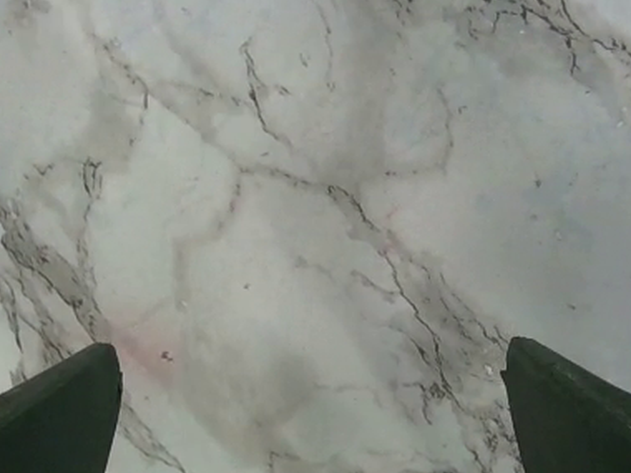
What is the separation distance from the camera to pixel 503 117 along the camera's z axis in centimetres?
17.9

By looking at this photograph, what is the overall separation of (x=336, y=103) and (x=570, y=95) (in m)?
0.065

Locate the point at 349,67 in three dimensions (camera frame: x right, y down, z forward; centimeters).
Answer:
(1.0, -4.9, 19.1)

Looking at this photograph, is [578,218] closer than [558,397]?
No

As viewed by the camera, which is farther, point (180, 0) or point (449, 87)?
point (180, 0)

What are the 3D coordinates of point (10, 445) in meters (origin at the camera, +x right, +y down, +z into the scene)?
(-0.046, 0.031, 0.097)

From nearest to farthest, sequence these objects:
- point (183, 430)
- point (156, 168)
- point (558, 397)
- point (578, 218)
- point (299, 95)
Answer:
point (558, 397), point (578, 218), point (299, 95), point (156, 168), point (183, 430)

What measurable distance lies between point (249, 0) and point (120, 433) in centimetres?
16.7

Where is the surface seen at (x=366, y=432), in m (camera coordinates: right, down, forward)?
(0.017, 0.066, 0.215)

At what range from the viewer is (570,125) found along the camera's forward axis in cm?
17.3

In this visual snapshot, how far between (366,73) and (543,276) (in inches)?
3.04

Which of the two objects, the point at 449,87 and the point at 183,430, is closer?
the point at 449,87

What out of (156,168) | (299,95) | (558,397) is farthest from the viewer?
(156,168)

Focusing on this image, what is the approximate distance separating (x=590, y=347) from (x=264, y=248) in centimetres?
10.4

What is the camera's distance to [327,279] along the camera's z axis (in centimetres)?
20.8

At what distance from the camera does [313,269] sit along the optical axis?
0.209m

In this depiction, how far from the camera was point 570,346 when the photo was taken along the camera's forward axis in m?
0.185

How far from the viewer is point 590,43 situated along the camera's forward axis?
0.168 meters

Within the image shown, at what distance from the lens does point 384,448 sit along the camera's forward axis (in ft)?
0.702

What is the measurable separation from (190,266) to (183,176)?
0.100 ft

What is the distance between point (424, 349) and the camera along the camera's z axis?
201 millimetres

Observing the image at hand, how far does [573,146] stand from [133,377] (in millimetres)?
172

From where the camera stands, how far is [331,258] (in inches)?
8.09
